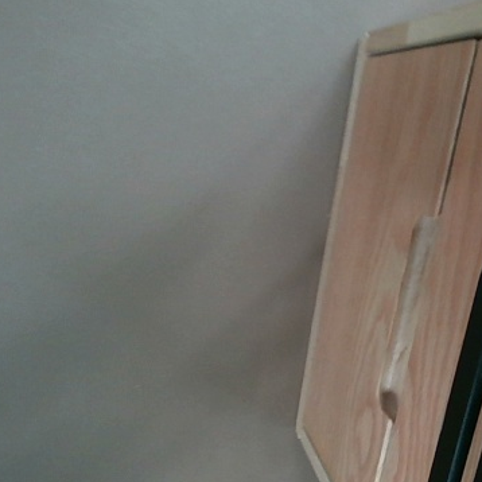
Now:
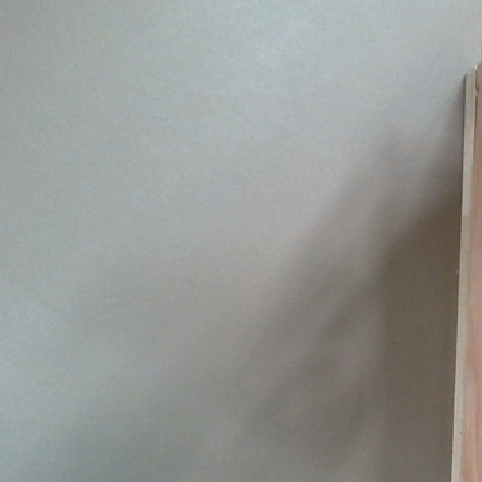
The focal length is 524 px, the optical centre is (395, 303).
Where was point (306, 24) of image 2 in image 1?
out of view
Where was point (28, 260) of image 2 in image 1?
out of view
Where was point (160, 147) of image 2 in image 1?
[53, 43]
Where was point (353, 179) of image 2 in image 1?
[241, 114]
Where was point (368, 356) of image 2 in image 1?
[236, 277]
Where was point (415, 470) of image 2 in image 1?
[267, 388]
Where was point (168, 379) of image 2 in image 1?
[36, 267]
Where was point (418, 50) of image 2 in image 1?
[317, 9]
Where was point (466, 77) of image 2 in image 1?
[358, 41]
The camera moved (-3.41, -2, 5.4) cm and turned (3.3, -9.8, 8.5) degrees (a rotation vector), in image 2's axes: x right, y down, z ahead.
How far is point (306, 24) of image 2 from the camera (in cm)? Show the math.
In image 1: out of view, so can't triangulate
Depth by eye ≈ 30.6 cm
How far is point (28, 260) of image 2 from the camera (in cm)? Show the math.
In image 1: out of view, so can't triangulate
Depth by eye ≈ 29.1 cm
